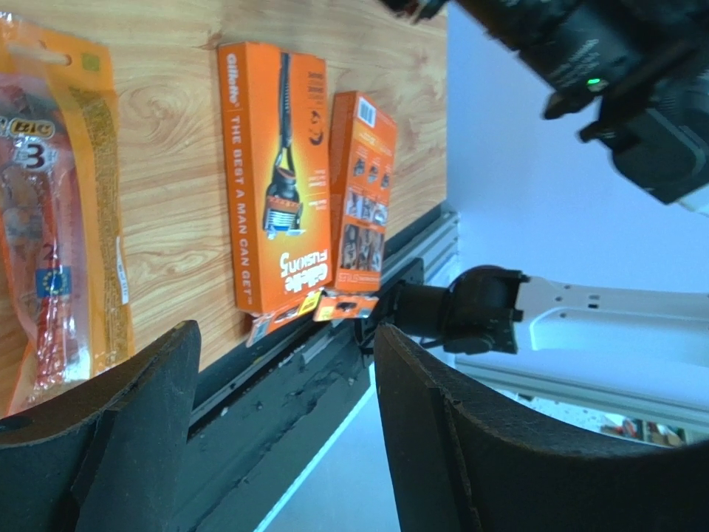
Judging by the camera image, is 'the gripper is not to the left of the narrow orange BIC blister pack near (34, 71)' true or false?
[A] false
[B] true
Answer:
B
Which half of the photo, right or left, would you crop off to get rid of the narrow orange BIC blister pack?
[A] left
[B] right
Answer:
A
